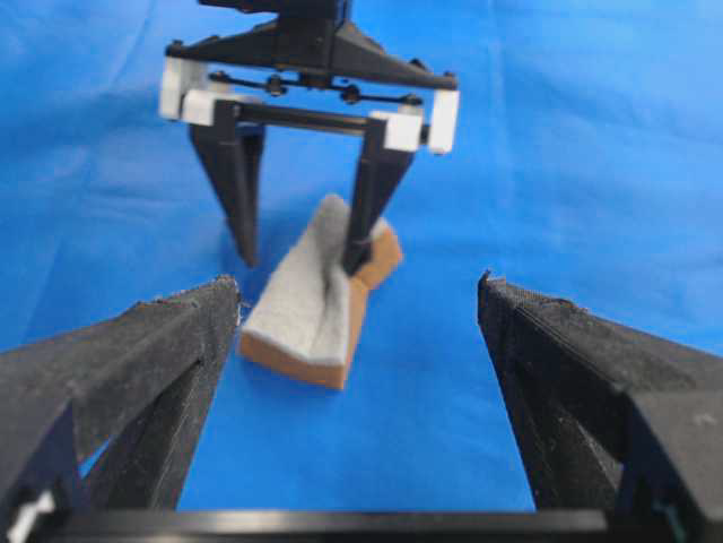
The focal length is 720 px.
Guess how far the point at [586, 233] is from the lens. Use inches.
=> 16.3 in or so.
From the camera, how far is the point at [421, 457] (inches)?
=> It's about 13.2 in away.
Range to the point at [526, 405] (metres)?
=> The depth is 0.136 m.
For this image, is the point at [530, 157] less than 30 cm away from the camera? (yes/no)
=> no
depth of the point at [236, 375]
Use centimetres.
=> It's about 36.0 cm away.
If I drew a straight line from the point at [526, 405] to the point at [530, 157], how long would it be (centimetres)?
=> roughly 33.9 cm
